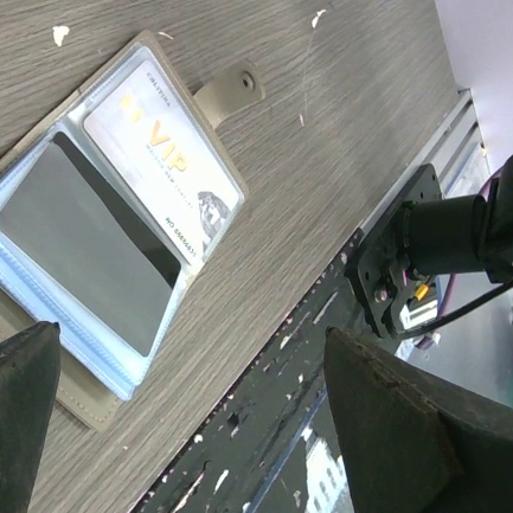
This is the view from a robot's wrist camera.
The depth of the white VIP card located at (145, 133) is 9.1in.
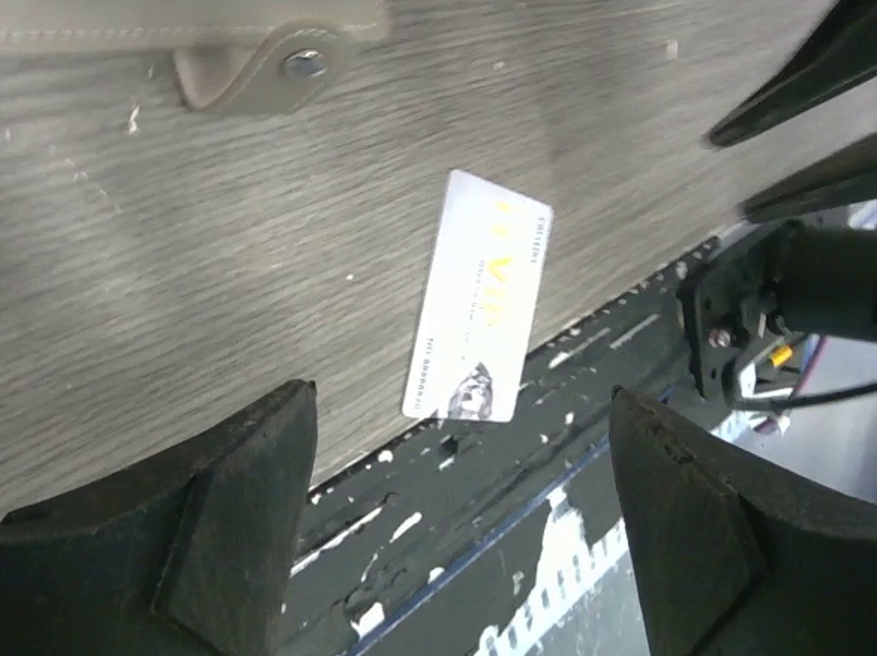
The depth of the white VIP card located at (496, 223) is 9.2in.
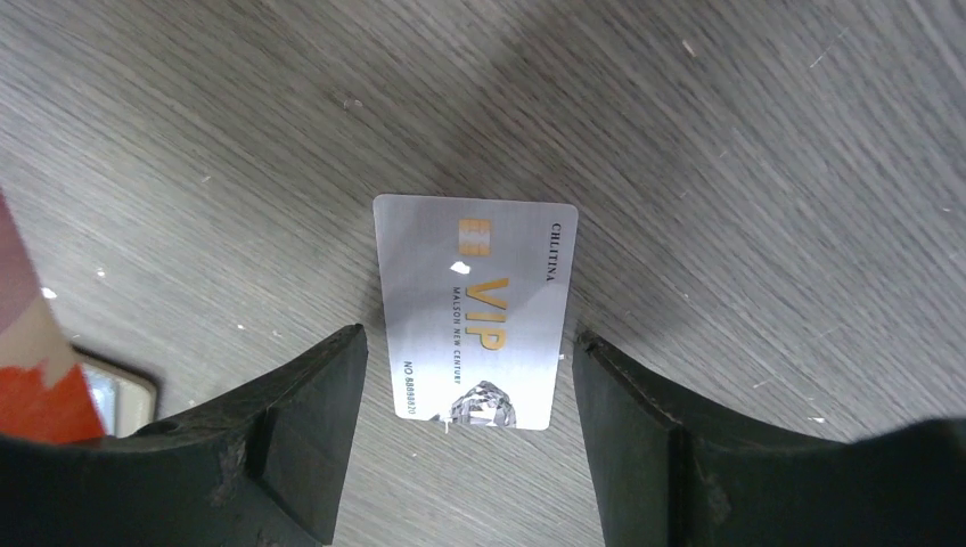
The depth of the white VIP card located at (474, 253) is 5.4in.
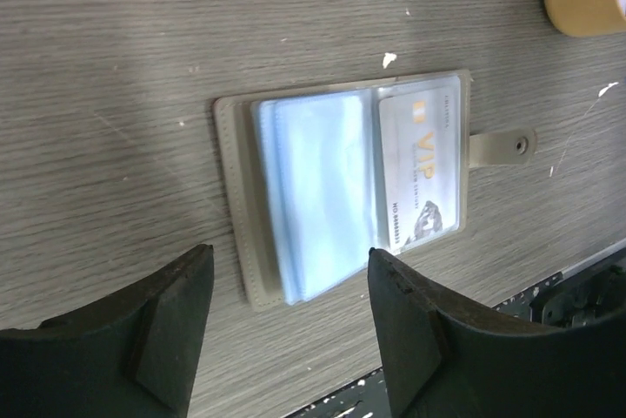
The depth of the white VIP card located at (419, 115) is 8.1in.
